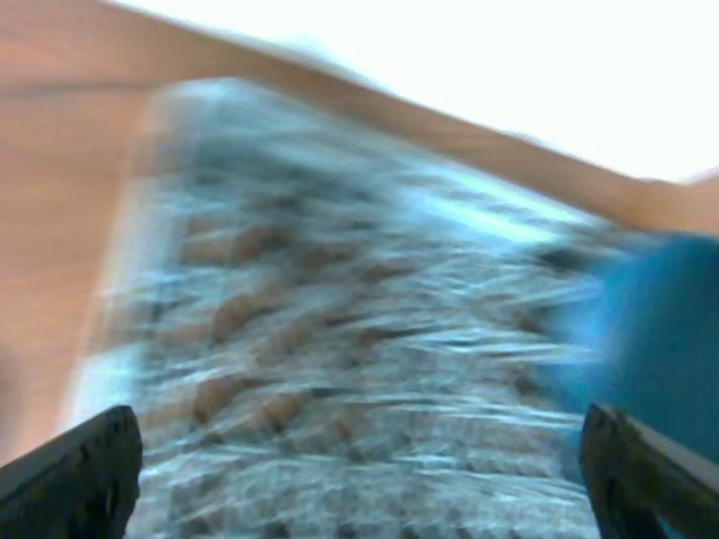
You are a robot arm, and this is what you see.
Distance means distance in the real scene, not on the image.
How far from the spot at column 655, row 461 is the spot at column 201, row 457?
303mm
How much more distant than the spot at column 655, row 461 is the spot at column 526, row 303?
375mm
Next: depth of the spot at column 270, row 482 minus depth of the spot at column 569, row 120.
-147mm
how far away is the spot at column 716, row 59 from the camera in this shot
389mm
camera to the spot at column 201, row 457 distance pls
319mm
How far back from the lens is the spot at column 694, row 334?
374mm
